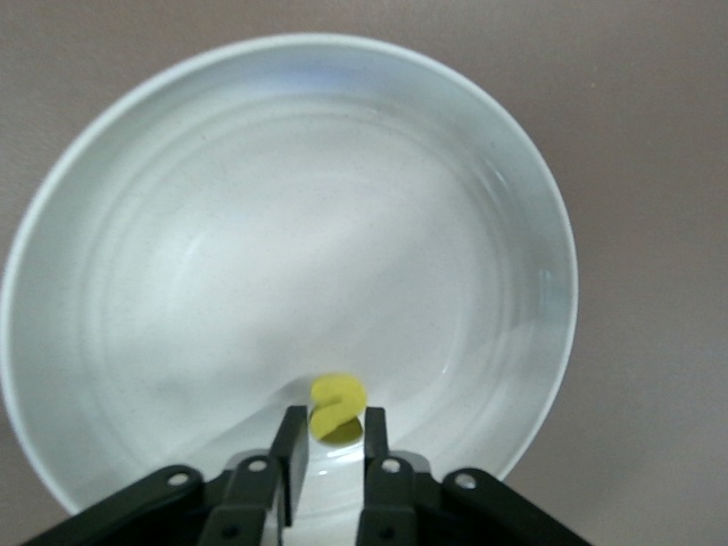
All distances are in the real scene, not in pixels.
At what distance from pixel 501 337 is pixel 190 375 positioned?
0.13 meters

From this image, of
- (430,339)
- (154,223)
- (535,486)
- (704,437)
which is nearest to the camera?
(154,223)

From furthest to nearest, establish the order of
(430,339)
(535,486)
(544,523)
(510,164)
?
(535,486), (430,339), (510,164), (544,523)

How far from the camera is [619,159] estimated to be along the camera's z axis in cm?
19.9

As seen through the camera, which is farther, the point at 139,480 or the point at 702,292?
the point at 702,292

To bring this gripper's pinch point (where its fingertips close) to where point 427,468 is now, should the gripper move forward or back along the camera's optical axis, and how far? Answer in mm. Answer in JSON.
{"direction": "back", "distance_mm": 27}

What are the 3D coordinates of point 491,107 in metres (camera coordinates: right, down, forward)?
(0.043, -0.058, 0.152)

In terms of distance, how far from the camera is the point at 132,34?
0.450 feet

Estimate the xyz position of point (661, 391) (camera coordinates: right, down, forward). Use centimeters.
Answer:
(16.4, 6.5, 24.3)

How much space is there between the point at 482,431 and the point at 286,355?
0.318 ft

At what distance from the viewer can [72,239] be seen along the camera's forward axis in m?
0.13

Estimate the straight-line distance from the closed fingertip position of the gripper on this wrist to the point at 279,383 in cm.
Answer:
3.1

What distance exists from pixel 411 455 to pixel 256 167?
4.32 inches

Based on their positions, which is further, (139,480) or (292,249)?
(292,249)

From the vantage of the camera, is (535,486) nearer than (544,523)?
No

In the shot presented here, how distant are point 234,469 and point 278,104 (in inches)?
4.37

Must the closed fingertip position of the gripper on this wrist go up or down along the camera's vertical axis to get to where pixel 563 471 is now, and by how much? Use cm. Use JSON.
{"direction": "down", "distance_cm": 4.6}

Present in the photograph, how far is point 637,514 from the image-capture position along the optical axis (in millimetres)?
261

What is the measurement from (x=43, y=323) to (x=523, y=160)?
0.17m

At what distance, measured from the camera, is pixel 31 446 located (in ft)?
0.42

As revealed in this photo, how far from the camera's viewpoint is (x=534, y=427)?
0.19 metres

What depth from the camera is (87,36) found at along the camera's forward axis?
0.440 ft

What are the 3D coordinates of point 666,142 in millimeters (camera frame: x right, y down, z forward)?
(140, -62, 204)

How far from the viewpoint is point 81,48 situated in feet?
0.44

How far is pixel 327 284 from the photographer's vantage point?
0.17m

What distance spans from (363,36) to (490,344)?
0.13 metres

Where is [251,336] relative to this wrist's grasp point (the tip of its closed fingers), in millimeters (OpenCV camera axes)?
(-32, -37, 2)
